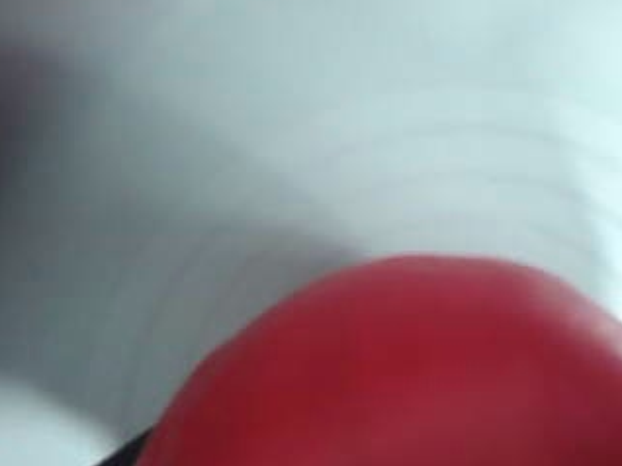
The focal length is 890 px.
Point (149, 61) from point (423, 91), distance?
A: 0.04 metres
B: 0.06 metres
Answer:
A
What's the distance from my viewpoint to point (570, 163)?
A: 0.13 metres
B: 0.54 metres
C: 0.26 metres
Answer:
A
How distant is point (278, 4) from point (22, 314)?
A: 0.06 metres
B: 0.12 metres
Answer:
A
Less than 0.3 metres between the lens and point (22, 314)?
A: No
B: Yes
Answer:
B
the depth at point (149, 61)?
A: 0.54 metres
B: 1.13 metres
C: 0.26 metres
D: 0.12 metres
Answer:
D
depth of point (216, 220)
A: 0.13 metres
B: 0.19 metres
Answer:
A
